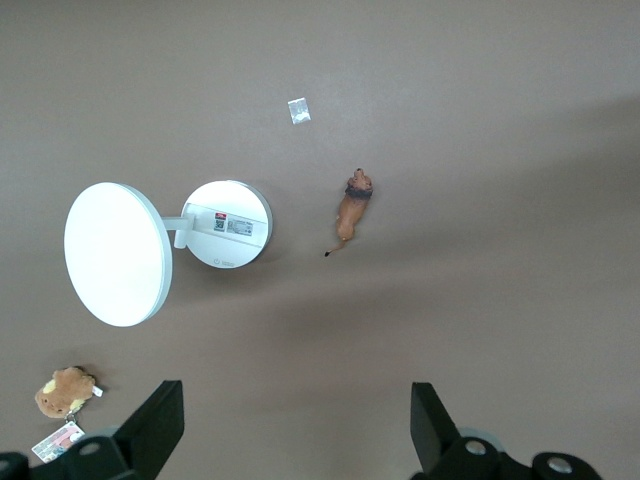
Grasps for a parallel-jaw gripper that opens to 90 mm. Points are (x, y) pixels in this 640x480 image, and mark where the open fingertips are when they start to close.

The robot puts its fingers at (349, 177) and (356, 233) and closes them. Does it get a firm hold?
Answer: No

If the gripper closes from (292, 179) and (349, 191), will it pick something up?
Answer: No

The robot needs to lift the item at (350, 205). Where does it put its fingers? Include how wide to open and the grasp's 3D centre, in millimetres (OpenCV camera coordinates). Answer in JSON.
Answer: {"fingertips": [[326, 195], [383, 203]], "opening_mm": 74, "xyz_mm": [42, -58, 500]}

